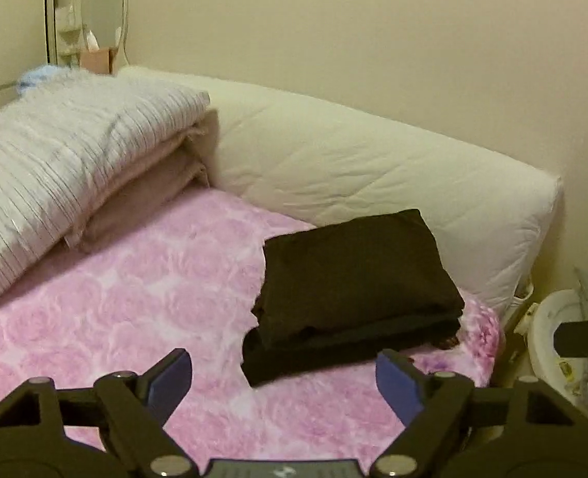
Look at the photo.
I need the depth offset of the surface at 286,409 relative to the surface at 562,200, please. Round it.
about -18 cm
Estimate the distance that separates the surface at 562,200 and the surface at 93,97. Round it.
about 117 cm
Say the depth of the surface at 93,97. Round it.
about 85 cm
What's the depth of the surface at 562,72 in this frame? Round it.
about 61 cm
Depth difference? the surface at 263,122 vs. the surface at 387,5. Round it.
about 16 cm
